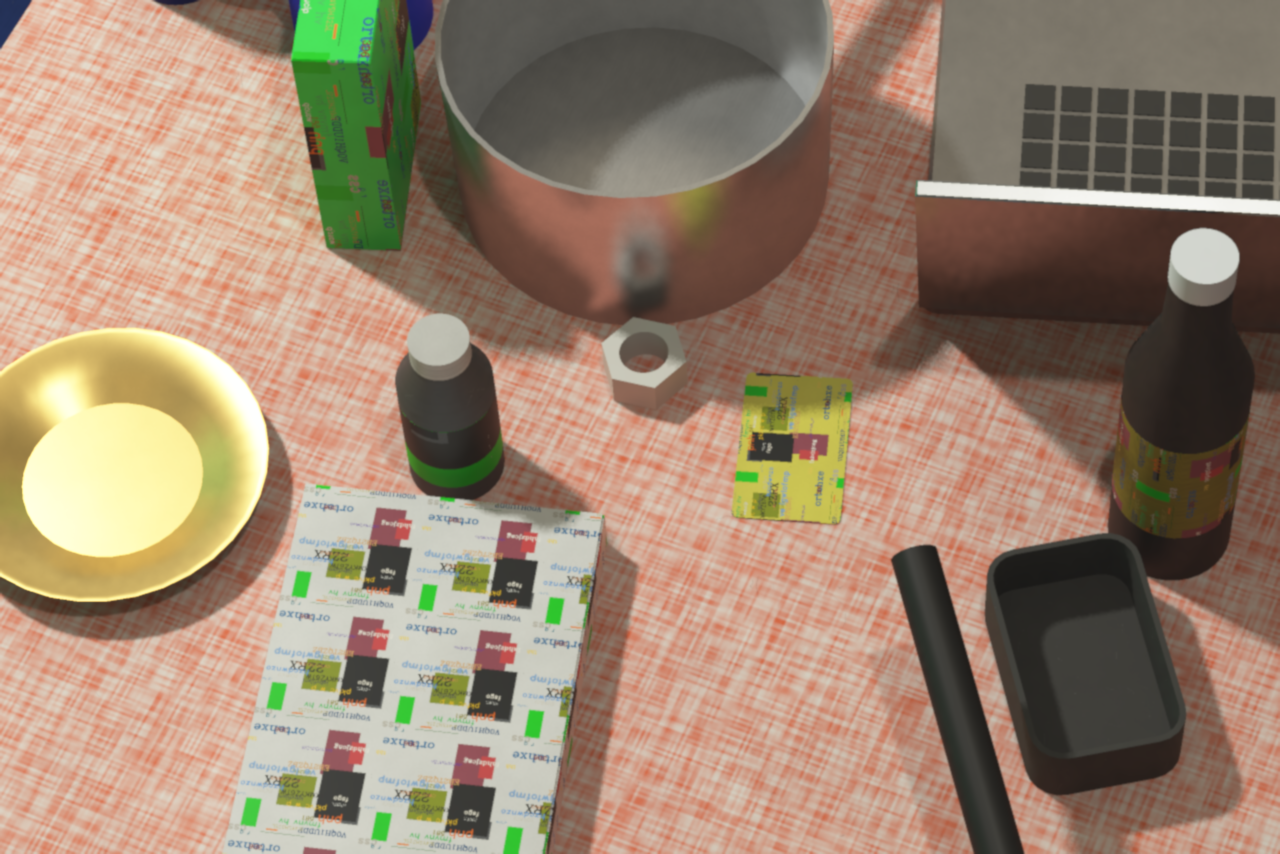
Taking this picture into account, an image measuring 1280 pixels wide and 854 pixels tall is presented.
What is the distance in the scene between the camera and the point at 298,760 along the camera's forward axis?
1.860 metres

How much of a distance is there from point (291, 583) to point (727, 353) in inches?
10.20

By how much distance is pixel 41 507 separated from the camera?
1970 millimetres

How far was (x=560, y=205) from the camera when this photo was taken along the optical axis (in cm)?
193.9

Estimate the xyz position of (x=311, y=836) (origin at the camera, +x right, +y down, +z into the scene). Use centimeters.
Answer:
(-15.3, 19.0, 183.8)

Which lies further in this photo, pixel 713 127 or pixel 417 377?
pixel 713 127

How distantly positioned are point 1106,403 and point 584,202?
28.3cm

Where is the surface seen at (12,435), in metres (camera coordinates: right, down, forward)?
(-0.315, 0.004, 1.988)

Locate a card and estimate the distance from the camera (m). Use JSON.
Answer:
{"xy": [792, 448], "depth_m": 1.974}

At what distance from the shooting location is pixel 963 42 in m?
2.094

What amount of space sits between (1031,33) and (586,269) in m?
0.291

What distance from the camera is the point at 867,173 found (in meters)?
2.065

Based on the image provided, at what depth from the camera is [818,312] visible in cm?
201.9

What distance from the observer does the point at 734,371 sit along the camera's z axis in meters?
2.001

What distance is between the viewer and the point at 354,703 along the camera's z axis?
1875mm

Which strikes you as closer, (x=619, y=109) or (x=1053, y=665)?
(x=1053, y=665)

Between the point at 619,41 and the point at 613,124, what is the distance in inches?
2.19

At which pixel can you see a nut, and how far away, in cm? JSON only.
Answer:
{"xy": [642, 343], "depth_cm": 200.1}
